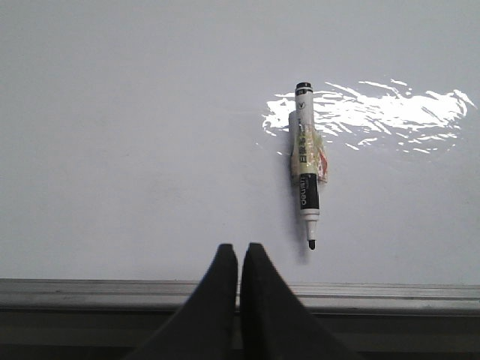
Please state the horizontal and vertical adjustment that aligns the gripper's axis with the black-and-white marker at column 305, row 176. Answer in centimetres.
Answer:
5.3 centimetres to the right, 3.6 centimetres down
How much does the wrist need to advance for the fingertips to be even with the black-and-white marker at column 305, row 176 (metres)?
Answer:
0.164 metres
